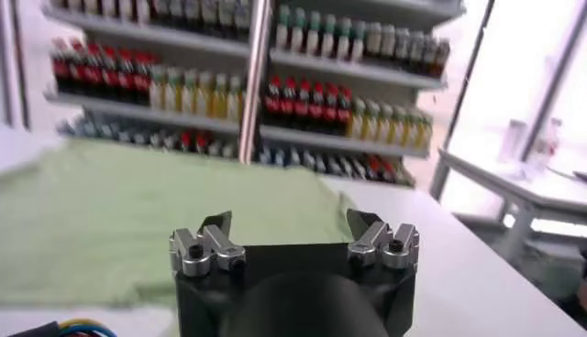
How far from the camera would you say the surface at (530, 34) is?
The distance from the camera to the surface at (530, 34) is 6.3 feet.

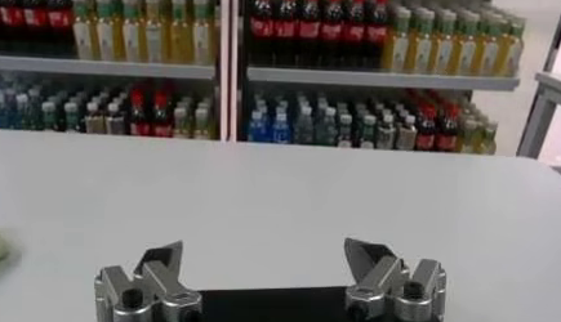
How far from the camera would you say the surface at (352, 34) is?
The distance from the camera to the surface at (352, 34) is 4.3 feet.

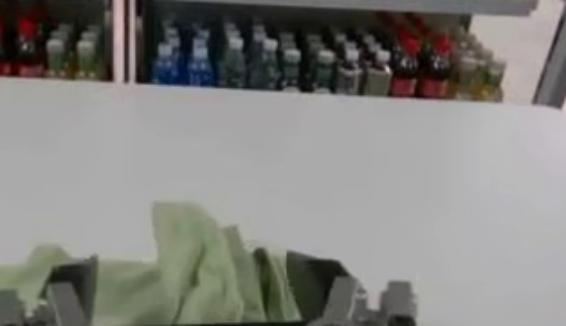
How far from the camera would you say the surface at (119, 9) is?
The distance from the camera to the surface at (119, 9) is 3.9 feet.

